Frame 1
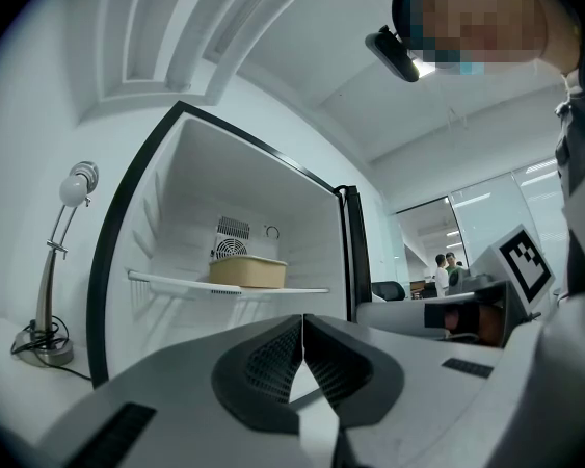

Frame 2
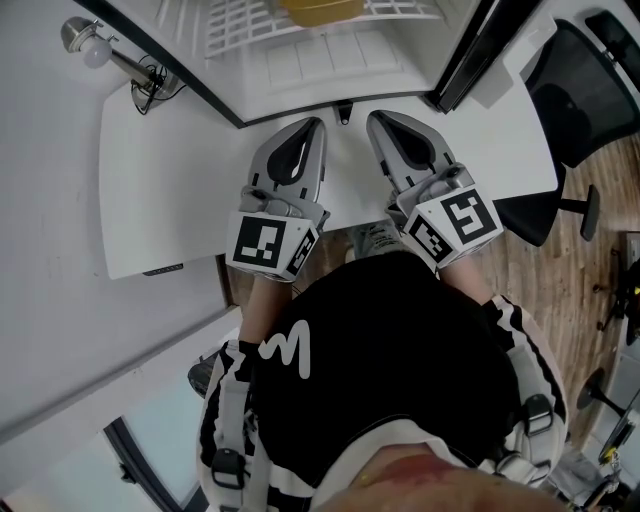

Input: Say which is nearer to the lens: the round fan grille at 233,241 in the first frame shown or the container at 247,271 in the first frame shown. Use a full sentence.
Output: Depth-wise, of the round fan grille at 233,241 in the first frame shown and the container at 247,271 in the first frame shown, the nearer is the container.
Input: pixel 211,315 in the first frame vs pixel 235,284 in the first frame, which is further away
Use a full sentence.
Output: Of pixel 211,315 in the first frame and pixel 235,284 in the first frame, the one sitting further away is pixel 211,315 in the first frame.
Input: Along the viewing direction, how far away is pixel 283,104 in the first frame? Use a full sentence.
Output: The distance between the lens and pixel 283,104 in the first frame is 116.2 centimeters.
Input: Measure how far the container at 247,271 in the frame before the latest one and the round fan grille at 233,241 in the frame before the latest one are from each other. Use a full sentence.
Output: Taking depth into account, the container at 247,271 in the frame before the latest one and the round fan grille at 233,241 in the frame before the latest one are 20.2 centimeters apart.
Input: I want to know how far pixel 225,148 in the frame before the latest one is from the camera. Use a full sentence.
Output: Pixel 225,148 in the frame before the latest one appears at a camera distance of 25.2 centimeters.
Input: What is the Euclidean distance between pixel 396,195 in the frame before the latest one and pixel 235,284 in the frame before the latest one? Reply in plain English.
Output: Straight-line distance, pixel 396,195 in the frame before the latest one to pixel 235,284 in the frame before the latest one: 297.1 centimeters.
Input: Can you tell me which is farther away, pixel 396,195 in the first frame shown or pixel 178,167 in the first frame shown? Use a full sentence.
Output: Comparing pixel 396,195 in the first frame shown with pixel 178,167 in the first frame shown, the object at greater depth is pixel 396,195 in the first frame shown.
